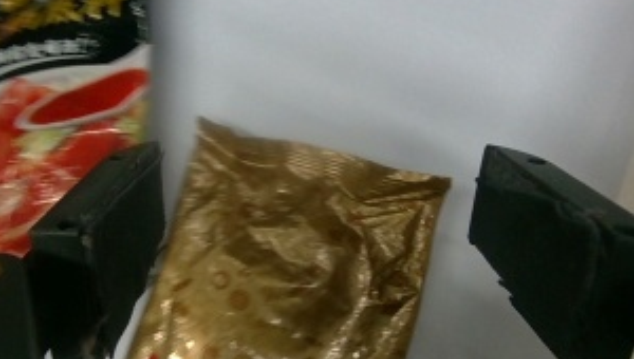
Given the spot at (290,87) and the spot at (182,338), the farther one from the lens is the spot at (290,87).
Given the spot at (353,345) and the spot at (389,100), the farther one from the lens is the spot at (389,100).
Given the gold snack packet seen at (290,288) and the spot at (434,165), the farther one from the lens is the spot at (434,165).
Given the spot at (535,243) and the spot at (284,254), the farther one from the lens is the spot at (284,254).
